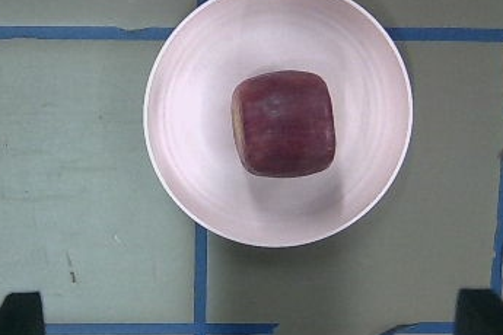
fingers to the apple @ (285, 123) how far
~28.8 centimeters.
